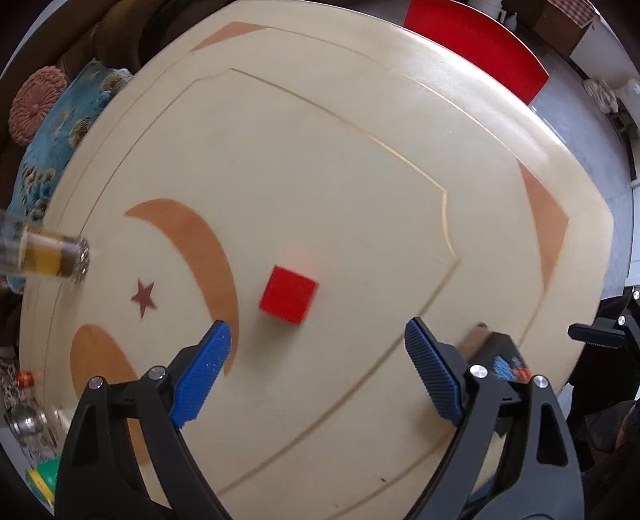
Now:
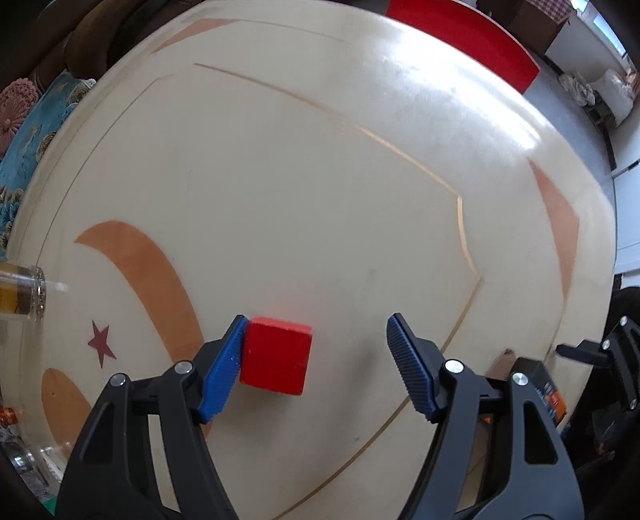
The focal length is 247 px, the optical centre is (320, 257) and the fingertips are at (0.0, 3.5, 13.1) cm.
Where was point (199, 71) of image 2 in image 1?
[234, 75]
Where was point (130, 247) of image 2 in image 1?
[178, 219]
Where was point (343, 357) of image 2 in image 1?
[341, 309]
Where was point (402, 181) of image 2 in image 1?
[396, 178]
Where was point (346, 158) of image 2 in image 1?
[352, 157]
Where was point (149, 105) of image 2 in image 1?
[191, 102]
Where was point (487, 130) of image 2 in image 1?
[478, 136]
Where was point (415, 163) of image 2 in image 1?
[408, 163]
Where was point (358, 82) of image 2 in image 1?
[365, 91]
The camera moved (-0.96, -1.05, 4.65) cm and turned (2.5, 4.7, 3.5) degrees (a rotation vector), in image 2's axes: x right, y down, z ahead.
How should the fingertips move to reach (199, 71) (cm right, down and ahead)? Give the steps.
Match in image 1: (234, 75)
Lens distortion: too large to triangulate
Depth by eye ~ 17.1 cm
Right of the camera ~ -12.1 cm
Down from the camera ~ -18.6 cm
Offset = (right, down, depth) - fingertips = (-12.1, -18.6, 17.1) - (0.0, 3.5, 13.1) = (-12.1, -22.1, 4.0) cm
Would the fingertips close on that exact spot? no
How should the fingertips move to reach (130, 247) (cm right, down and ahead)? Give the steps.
Match in image 1: (178, 219)
Lens distortion: too large to triangulate
Depth by eye ~ 13.9 cm
Right of the camera ~ -13.7 cm
Down from the camera ~ -0.7 cm
Offset = (right, down, depth) - fingertips = (-13.7, -0.7, 13.9) - (0.0, 3.5, 13.1) = (-13.7, -4.2, 0.8) cm
Would the fingertips close on that exact spot? no
